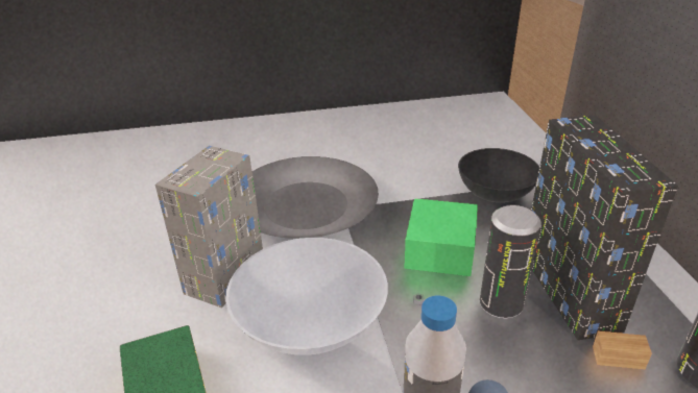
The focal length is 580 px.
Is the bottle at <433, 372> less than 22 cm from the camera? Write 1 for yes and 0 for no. 0
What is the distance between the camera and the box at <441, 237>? It's 73.8 cm away.
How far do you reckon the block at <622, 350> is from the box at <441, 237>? My estimate is 24.5 cm.
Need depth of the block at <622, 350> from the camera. Somewhere near 60.7 cm.
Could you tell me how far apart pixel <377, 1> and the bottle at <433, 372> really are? roughly 77.7 cm
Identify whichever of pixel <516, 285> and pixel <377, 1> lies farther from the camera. Pixel <377, 1> lies farther out.
